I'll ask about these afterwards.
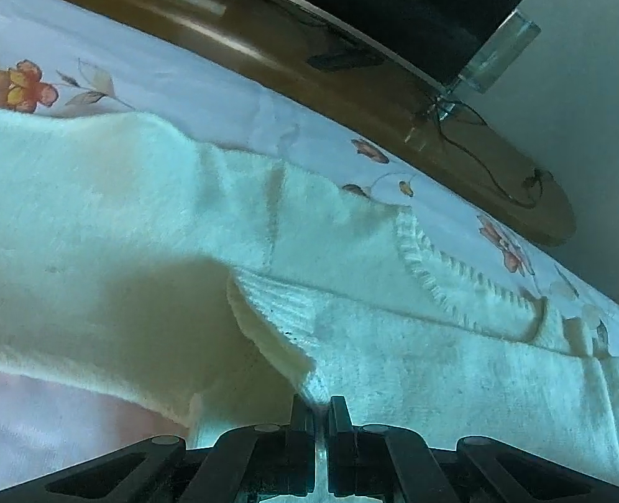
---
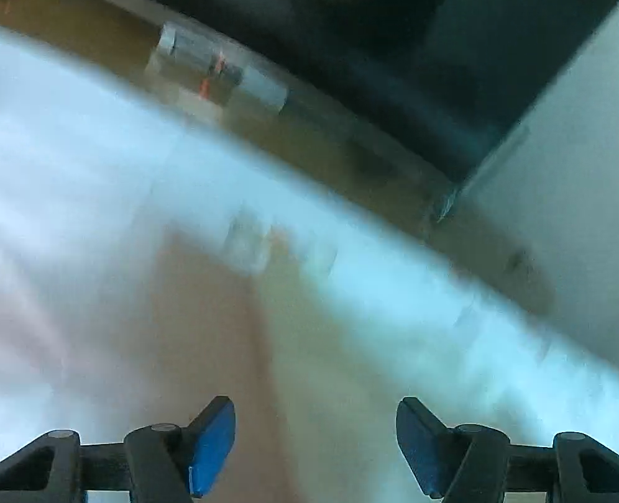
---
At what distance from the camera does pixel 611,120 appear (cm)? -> 103.4
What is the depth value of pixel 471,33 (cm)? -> 72.2
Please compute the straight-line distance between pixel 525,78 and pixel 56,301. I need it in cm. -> 85.2
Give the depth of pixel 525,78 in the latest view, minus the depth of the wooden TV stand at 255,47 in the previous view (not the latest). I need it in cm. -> 12.1
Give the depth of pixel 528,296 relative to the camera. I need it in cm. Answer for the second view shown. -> 101.3
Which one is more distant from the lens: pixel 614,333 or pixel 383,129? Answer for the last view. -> pixel 614,333
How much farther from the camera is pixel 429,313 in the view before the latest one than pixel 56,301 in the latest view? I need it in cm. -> 8.6
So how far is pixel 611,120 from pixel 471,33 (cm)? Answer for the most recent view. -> 61.5
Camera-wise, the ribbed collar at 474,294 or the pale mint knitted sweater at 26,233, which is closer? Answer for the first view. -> pale mint knitted sweater
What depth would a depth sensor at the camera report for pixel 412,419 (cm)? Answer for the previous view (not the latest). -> 18.9
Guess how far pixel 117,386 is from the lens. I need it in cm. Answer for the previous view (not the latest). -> 13.3
